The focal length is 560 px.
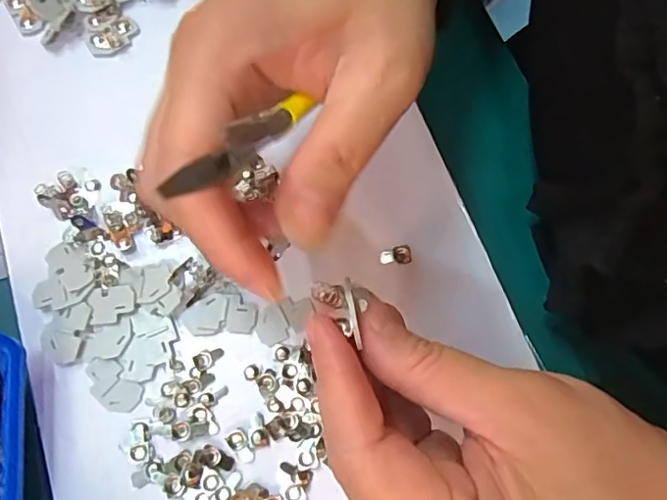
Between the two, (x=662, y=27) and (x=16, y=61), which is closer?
(x=662, y=27)

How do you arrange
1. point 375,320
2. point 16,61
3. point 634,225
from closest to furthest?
point 375,320
point 634,225
point 16,61

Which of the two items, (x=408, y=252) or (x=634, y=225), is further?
(x=408, y=252)

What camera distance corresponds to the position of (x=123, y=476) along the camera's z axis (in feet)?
0.738

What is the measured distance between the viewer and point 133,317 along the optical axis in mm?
240

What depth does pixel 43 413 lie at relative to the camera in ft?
0.757

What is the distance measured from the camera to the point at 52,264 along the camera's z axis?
0.248 metres

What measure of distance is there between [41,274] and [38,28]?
13.1cm

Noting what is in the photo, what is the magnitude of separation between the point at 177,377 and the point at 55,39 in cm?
18.3

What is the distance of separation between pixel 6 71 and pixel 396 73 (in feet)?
0.733

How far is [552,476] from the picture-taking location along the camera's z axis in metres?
0.143

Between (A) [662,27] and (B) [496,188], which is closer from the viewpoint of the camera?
(A) [662,27]

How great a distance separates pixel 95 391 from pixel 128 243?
0.215 feet

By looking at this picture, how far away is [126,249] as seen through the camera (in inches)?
9.90

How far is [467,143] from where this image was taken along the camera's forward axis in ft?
0.928

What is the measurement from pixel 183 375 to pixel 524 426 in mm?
144

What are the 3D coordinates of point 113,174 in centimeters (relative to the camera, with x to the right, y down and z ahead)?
(-10.4, -3.6, 26.3)

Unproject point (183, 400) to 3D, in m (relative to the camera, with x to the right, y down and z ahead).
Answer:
(-0.063, 0.063, 0.233)

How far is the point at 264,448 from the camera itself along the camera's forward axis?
22.8cm

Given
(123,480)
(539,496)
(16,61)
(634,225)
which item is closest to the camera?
(539,496)

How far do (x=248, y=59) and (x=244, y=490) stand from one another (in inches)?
6.46

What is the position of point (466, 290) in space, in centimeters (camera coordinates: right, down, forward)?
(5.9, 1.8, 24.7)

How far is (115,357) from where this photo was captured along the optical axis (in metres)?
0.236
